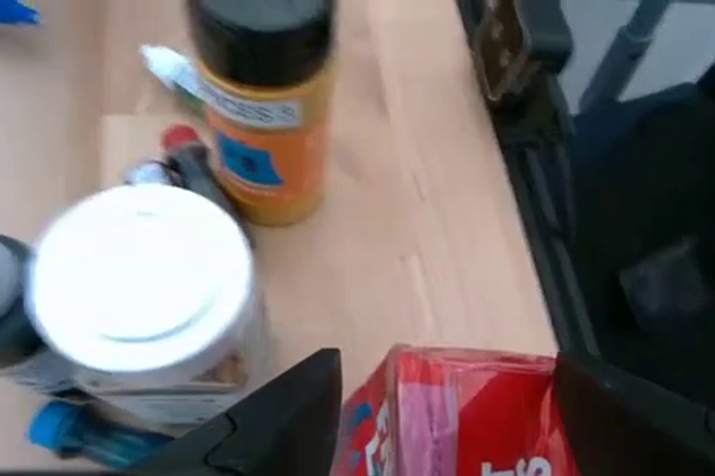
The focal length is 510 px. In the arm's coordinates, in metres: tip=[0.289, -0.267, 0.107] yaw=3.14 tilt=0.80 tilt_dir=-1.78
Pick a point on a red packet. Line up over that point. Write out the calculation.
Red packet: at (447, 456)
Spot straight below the gripper: (451, 375)
Offset right in the picture ≈ -0.003 m
Offset up in the picture ≈ -0.018 m
Picture right, in the arm's axes = (cos(yaw), sin(yaw)) = (cos(3.14), sin(3.14)) = (-1.000, 0.002)
Picture up, in the arm's axes = (-sin(yaw), cos(yaw)) = (-0.002, -1.000)
Move = offset right × picture right + offset up × picture up = -0.003 × (-1.000, 0.002) + (-0.018) × (-0.002, -1.000) = (0.003, 0.018) m
Target = tip + move = (0.289, -0.267) + (0.003, 0.018) = (0.292, -0.249) m
Distance to move = √(0.003² + 0.018²) = 0.018 m
Lined up to begin with (within 0.02 m)? 0.018 < 0.02, so yes
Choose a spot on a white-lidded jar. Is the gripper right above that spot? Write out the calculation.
White-lidded jar: at (142, 291)
Spot straight below the gripper: (451, 375)
Offset right in the picture ≈ -0.068 m
Offset up in the picture ≈ 0.019 m
Picture right, in the arm's axes = (cos(yaw), sin(yaw)) = (cos(3.14), sin(3.14)) = (-1.000, 0.002)
Picture up, in the arm's axes = (-sin(yaw), cos(yaw)) = (-0.002, -1.000)
Move = offset right × picture right + offset up × picture up = -0.068 × (-1.000, 0.002) + 0.019 × (-0.002, -1.000) = (0.068, -0.019) m
Target = tip + move = (0.289, -0.267) + (0.068, -0.019) = (0.357, -0.286) m
Distance to move = √(0.068² + (-0.019)²) = 0.071 m
Lined up (within 0.02 m)? 0.071 ≥ 0.02, so no
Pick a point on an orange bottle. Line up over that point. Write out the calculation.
Orange bottle: at (263, 117)
Spot straight below the gripper: (451, 375)
Offset right in the picture ≈ -0.051 m
Offset up in the picture ≈ 0.092 m
Picture right, in the arm's axes = (cos(yaw), sin(yaw)) = (cos(3.14), sin(3.14)) = (-1.000, 0.002)
Picture up, in the arm's axes = (-sin(yaw), cos(yaw)) = (-0.002, -1.000)
Move = offset right × picture right + offset up × picture up = -0.051 × (-1.000, 0.002) + 0.092 × (-0.002, -1.000) = (0.051, -0.092) m
Target = tip + move = (0.289, -0.267) + (0.051, -0.092) = (0.340, -0.359) m
Distance to move = √(0.051² + (-0.092)²) = 0.105 m
Lined up to begin with (within 0.02 m)? 0.105 ≥ 0.02, so no
